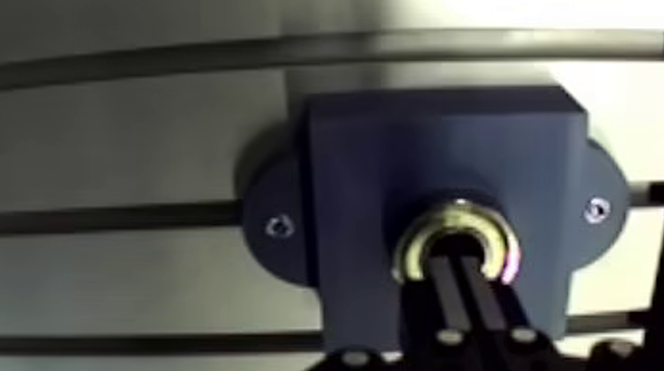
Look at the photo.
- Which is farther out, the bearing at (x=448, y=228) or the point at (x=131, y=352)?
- The point at (x=131, y=352)
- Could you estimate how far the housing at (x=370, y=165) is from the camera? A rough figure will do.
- Approx. 19 cm
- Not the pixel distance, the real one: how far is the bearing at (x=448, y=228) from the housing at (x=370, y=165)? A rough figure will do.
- Approx. 3 cm
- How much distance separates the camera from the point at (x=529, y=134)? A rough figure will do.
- Approx. 19 cm
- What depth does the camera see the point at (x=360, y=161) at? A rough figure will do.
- Approx. 19 cm
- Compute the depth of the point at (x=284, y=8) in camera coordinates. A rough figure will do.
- Approx. 20 cm
